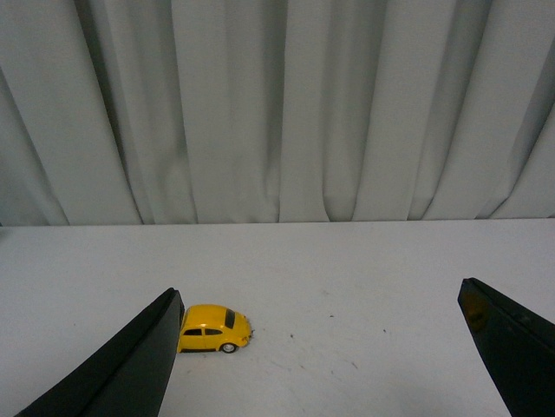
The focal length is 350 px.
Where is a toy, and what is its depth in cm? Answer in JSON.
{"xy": [212, 327], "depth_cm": 34.2}
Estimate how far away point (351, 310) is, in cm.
43.9
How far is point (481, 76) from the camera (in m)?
0.441
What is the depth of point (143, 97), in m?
0.468
